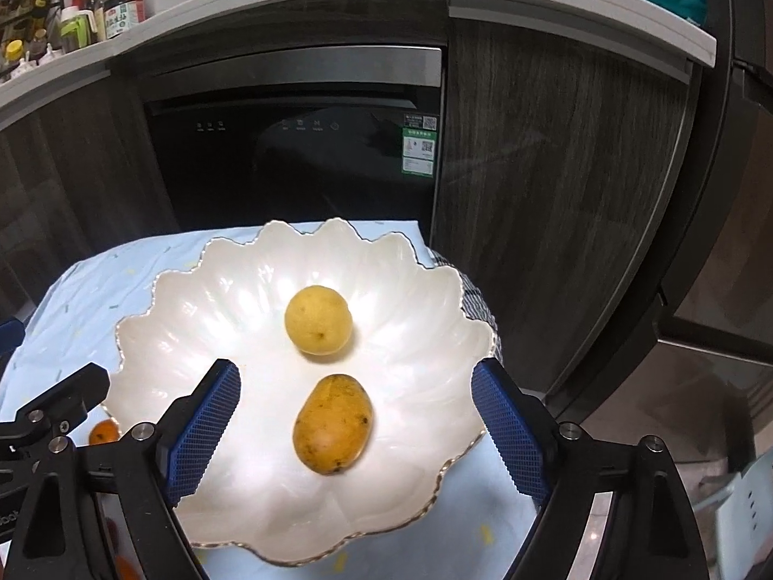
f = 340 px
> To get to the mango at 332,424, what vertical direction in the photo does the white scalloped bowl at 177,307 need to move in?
down
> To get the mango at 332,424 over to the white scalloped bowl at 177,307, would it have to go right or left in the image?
left
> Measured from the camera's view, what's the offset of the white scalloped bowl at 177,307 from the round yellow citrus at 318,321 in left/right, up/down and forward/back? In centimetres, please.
left 13.3cm, then up 0.4cm, then forward 2.6cm
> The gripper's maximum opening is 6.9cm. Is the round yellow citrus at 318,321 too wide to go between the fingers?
no
